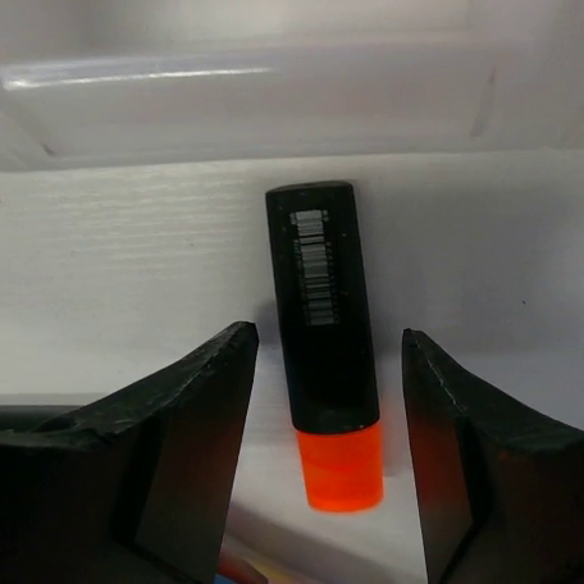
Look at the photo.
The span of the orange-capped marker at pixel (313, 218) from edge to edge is 25 mm.
